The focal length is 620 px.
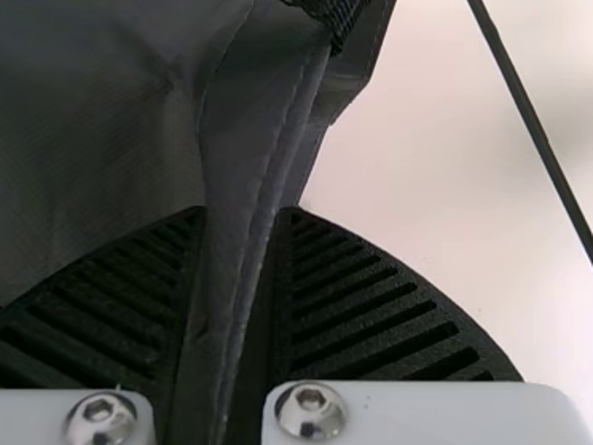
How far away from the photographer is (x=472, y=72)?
1.683 ft

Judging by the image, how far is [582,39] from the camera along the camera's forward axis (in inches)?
23.41

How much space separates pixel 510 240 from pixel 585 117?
16.9 cm

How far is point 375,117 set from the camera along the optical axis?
454mm

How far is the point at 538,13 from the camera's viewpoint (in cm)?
57.1

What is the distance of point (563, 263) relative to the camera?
513 millimetres

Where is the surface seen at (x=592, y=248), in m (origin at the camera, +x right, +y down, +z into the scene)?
(0.251, 0.021, 0.533)

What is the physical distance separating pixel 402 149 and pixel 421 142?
0.066 ft

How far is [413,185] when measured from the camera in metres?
0.46

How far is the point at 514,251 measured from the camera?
1.609ft

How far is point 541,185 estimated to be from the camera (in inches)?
20.53

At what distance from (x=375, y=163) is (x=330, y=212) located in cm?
5.6

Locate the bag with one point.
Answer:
(48, 101)

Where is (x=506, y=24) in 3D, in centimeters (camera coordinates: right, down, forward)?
(18.8, -17.7, 54.7)
